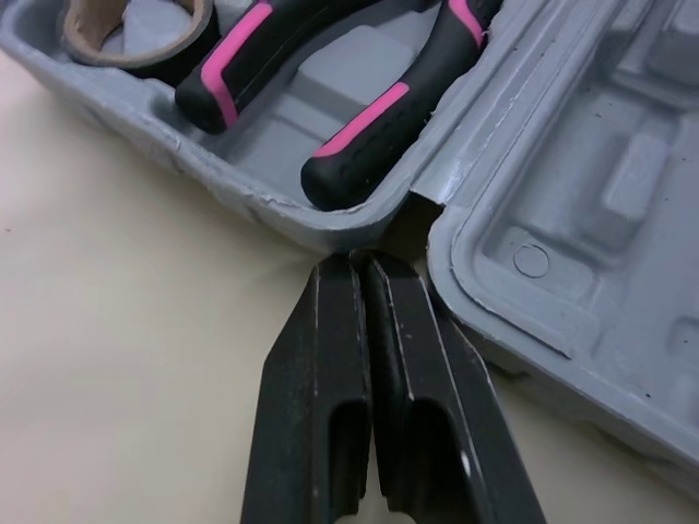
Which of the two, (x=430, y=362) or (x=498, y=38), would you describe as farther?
(x=498, y=38)

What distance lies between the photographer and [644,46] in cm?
11.8

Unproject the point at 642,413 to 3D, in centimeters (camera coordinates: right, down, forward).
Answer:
(4.8, 2.5, 6.9)

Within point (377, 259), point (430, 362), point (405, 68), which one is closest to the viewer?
point (430, 362)

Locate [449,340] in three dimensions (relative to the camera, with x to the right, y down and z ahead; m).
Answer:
(0.015, 0.012, 0.068)

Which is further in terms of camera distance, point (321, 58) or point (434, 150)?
point (321, 58)

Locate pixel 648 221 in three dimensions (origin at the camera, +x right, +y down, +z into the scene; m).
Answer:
(0.069, -0.009, 0.099)

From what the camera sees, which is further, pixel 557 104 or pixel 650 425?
pixel 557 104

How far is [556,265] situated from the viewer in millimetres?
97

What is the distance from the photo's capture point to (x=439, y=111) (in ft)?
0.300

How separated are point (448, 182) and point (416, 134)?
22 millimetres

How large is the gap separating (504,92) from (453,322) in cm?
5.4

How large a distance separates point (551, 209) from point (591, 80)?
46 millimetres

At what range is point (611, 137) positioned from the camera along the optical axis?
11.2cm

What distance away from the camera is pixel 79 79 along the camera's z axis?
0.322 ft

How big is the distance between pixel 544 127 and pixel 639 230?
3.4cm

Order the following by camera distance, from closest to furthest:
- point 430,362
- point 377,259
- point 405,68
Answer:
1. point 430,362
2. point 377,259
3. point 405,68

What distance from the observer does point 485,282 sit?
0.079 m

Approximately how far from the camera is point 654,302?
9.1 centimetres

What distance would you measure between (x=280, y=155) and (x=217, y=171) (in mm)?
25

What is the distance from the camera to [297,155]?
0.109 metres

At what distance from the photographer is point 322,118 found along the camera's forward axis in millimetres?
115

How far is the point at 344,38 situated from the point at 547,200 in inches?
2.84
